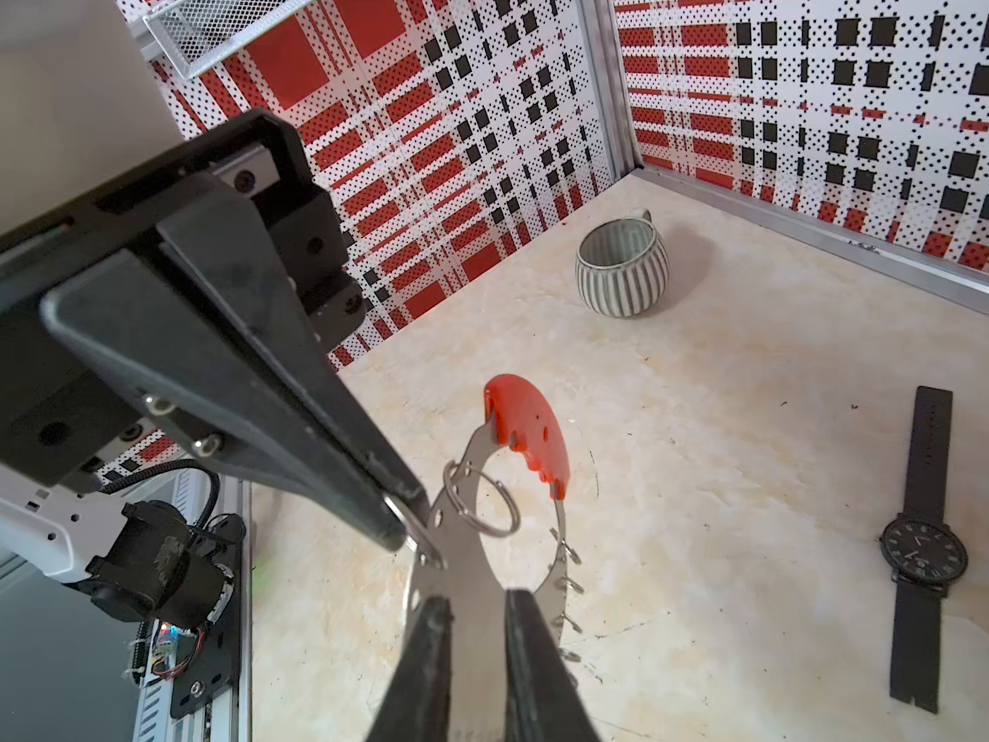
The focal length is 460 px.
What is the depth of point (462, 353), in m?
0.622
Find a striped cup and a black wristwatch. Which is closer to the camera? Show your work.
Striped cup: at (623, 269), depth ~ 48.1 cm
Black wristwatch: at (922, 558), depth ~ 29.2 cm
Depths: 29.2 < 48.1
Answer: black wristwatch
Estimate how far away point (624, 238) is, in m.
0.538
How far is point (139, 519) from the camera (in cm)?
42.9
